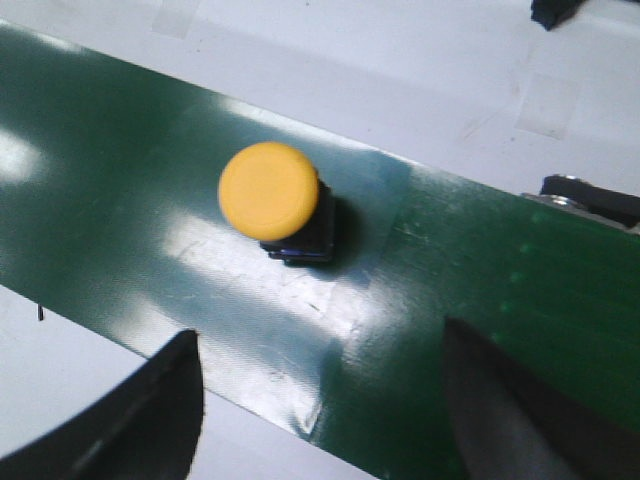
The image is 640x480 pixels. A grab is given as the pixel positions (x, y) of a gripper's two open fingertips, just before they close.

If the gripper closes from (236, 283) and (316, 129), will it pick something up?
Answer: Yes

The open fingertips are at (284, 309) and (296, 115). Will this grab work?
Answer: Yes

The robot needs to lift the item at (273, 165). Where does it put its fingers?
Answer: [[235, 259], [337, 157]]

